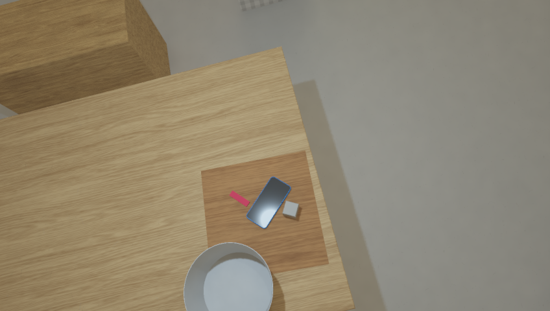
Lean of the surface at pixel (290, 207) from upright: 90°
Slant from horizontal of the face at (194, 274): 83°
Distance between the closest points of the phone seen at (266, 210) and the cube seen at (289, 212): 1 cm
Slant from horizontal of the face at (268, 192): 0°
